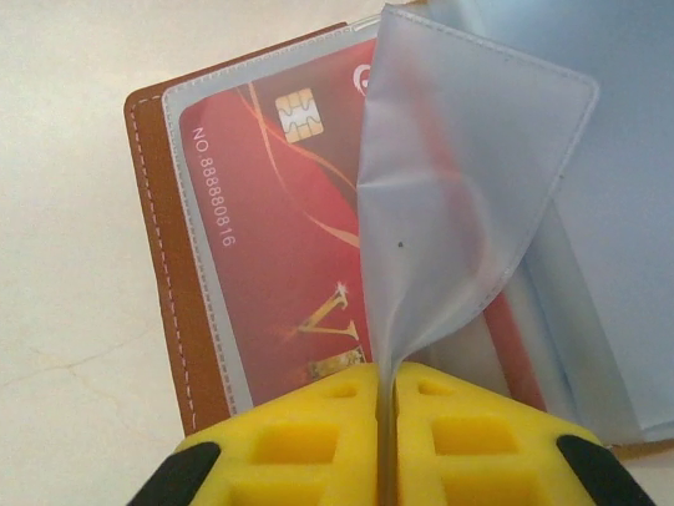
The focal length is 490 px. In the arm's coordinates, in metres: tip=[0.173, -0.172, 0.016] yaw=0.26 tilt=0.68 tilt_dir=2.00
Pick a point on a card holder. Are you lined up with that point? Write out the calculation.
Card holder: pixel (162, 282)
Where the gripper would land if lowered vertically: (391, 385)
Gap right in the picture ≈ -0.052 m
Gap up in the picture ≈ 0.022 m
Picture right, in the arm's axes = (cos(yaw), sin(yaw)) = (cos(0.26), sin(0.26)) = (0.966, 0.257)
Picture up, in the arm's axes = (-sin(yaw), cos(yaw)) = (-0.257, 0.966)
Move = gap right × picture right + gap up × picture up = -0.052 × (0.966, 0.257) + 0.022 × (-0.257, 0.966) = (-0.056, 0.008) m
New position = tip + move = (0.173, -0.172) + (-0.056, 0.008) = (0.117, -0.164) m
Length of the move = √((-0.056)² + 0.008²) = 0.057 m
Lined up (within 0.02 m)? 0.057 ≥ 0.02, so no
